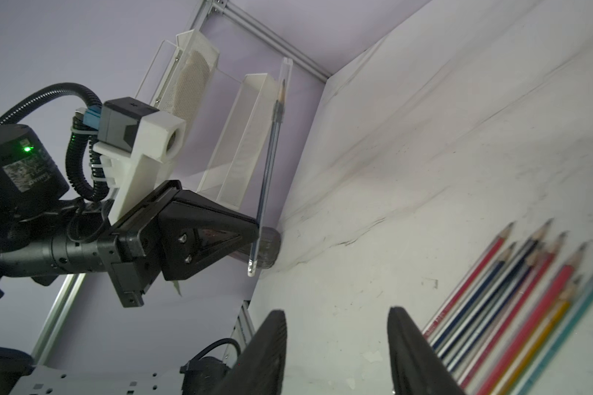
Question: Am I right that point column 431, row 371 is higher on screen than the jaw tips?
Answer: no

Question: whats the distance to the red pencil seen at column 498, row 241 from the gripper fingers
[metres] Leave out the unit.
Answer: 0.193

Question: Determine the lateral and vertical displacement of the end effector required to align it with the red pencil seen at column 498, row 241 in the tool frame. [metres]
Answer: right by 0.146; down by 0.056

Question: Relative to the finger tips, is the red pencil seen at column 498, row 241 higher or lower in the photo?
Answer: higher

